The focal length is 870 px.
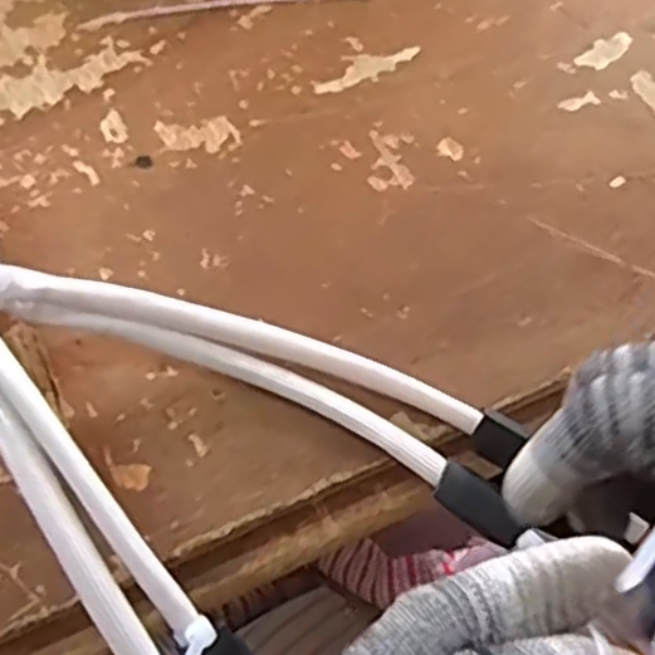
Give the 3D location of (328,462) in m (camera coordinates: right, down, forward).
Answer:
(0.000, 0.042, 0.277)

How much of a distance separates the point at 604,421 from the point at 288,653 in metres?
0.240

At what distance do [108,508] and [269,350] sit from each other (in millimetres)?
76

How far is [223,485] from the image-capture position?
10.80 inches

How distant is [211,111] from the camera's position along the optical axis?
1.069 feet

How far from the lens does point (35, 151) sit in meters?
0.320

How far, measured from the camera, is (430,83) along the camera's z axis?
1.088ft

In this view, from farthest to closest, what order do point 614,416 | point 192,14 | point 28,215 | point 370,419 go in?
1. point 192,14
2. point 28,215
3. point 370,419
4. point 614,416

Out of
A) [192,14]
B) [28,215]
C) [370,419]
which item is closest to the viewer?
[370,419]

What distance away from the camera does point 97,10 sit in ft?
1.124

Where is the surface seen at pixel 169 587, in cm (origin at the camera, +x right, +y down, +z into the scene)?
(-4.2, 6.8, 23.1)

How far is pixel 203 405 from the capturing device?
0.285 metres

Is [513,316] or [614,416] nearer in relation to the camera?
[614,416]

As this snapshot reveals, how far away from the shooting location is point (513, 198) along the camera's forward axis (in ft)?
1.028

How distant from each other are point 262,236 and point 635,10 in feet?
0.578

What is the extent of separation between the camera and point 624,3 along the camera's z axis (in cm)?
34.5

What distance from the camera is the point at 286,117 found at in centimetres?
32.5

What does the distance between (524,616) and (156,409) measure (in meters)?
0.144

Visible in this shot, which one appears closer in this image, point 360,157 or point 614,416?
point 614,416

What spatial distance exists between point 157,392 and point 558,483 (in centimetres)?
13.3

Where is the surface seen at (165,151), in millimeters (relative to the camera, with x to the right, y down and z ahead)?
(-59, -65, 320)
